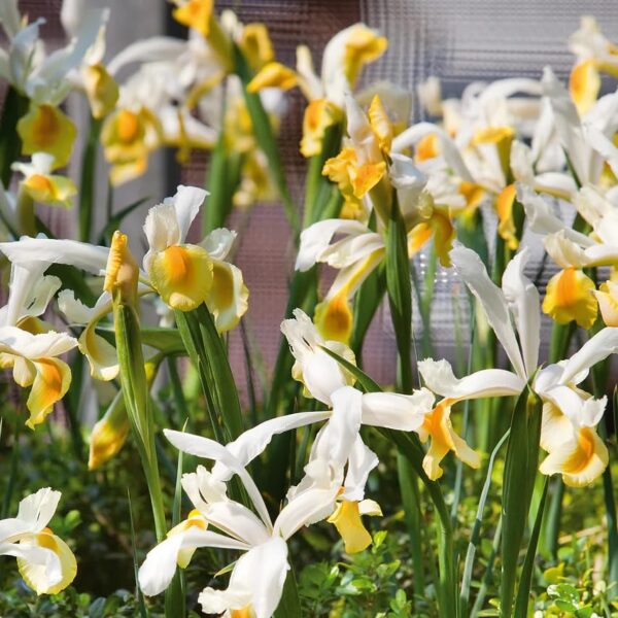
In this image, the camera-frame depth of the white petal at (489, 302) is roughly 81.7 centimetres.
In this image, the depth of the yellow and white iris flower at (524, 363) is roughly 82.4 centimetres.
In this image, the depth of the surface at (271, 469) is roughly 100.8 centimetres.
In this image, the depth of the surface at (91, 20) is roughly 122.9 centimetres.
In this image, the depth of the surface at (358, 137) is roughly 88.9 centimetres.
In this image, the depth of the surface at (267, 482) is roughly 100.9 centimetres.
